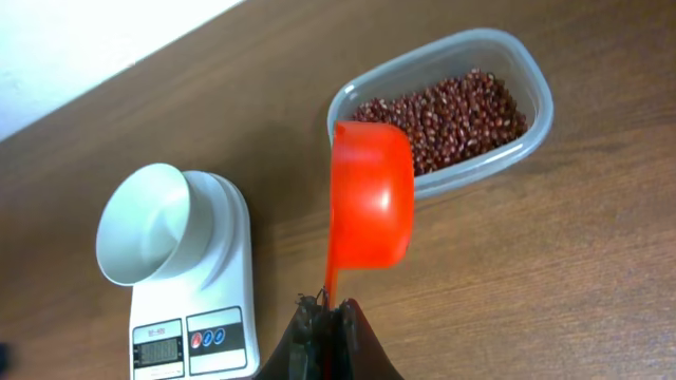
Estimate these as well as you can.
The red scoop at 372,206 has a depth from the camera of 9.3 centimetres.
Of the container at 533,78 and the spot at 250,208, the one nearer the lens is the container at 533,78.
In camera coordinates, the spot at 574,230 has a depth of 26.2 centimetres.
